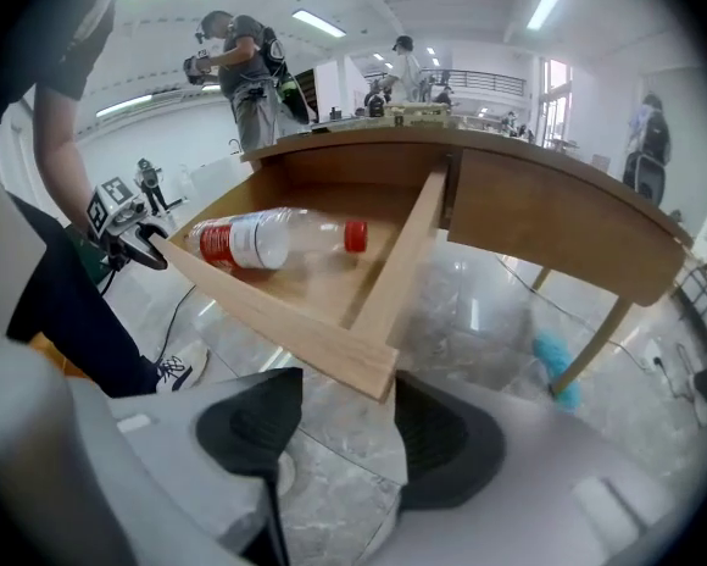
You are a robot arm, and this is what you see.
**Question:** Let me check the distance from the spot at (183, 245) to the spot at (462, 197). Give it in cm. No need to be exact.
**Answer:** 42

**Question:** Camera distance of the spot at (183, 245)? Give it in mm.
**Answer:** 238

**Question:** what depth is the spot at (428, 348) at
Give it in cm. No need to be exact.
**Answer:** 46

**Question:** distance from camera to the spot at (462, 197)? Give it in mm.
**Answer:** 182

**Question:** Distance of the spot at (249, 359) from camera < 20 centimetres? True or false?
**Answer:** false

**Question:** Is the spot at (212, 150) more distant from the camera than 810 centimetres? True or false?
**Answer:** false

